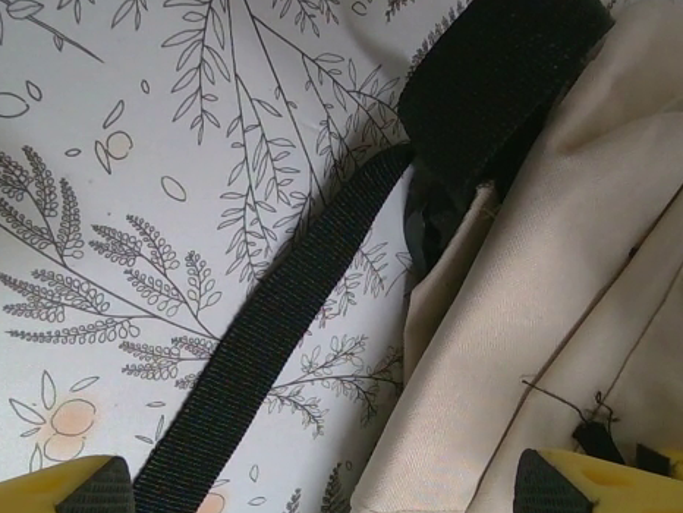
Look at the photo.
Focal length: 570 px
<question>Guess how far the black strap @ (x=279, y=342) is from the lens. Roughly is fine. Tell me briefly.</question>
<answer>About 7 inches from the camera.</answer>
<question>At what distance from the camera does point (x=308, y=214) appear? Roughly is fine. Tell me briefly.</question>
<answer>Around 6 inches.</answer>
<question>is point (x=248, y=346) nearer to camera compared to point (x=131, y=109)
Write 1 for yes and 0 for no.</question>
<answer>0</answer>
<question>Quick check: how far is point (x=182, y=94) from the black strap @ (x=279, y=342)? Roughly is fine. Tell me briefly.</question>
<answer>Roughly 3 inches.</answer>
<question>How far apart are point (x=131, y=109) and point (x=16, y=128) in real space, point to point? Roughly is fine. Answer in a sentence.</question>
<answer>The distance is about 1 inch.</answer>
<question>What's nearer the camera in this picture, point (x=606, y=494) or point (x=182, y=94)? Tell me briefly.</question>
<answer>Should be point (x=606, y=494).</answer>
